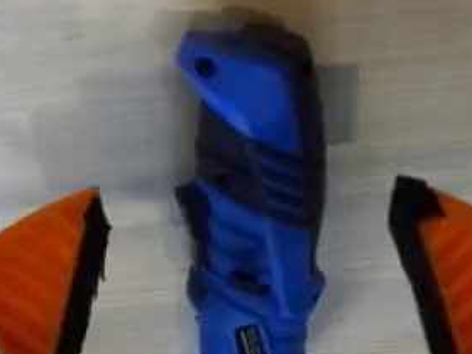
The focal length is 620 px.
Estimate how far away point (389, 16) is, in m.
0.23
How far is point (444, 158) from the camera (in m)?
0.26
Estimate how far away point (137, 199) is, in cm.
25.3
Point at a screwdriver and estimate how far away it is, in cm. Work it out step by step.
Pixel: (251, 268)
Endpoints: (189, 234), (318, 236)
Apparent span = sqrt((318 - 189)**2 + (236 - 234)**2) = 129 px
Physical span ~ 4.8 cm
Distance = focal length * physical span / apparent span = 620 * 4.8 / 129 = 23.1 cm
